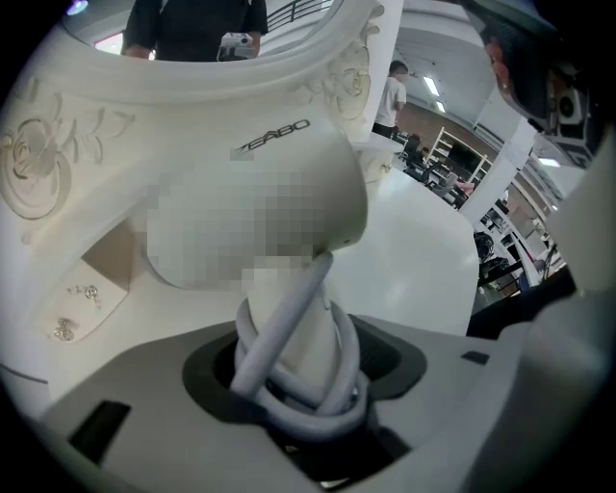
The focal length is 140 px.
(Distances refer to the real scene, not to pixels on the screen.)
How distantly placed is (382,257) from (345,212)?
13.3cm

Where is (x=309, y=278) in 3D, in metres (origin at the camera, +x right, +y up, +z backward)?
(0.001, -0.017, -0.071)

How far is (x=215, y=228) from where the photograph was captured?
6.4 cm

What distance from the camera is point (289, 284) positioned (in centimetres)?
7.5

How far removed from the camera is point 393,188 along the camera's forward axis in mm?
308

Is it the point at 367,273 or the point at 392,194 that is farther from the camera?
the point at 392,194

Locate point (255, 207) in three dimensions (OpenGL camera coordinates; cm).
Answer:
(-2.4, 1.7, -6.3)

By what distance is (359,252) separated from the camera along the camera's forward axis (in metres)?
0.175

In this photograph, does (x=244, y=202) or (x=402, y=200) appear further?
(x=402, y=200)

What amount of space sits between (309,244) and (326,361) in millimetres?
66

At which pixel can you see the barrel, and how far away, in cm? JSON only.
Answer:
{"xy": [289, 183], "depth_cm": 6.0}

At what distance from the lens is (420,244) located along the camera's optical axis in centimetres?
20.1

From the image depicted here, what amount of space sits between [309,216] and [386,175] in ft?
1.309

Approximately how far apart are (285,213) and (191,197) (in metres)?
0.049

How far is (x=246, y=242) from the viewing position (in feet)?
0.229

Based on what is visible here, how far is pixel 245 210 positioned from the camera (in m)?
0.063

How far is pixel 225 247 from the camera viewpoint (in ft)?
0.230

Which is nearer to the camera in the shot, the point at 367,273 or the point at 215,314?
the point at 215,314
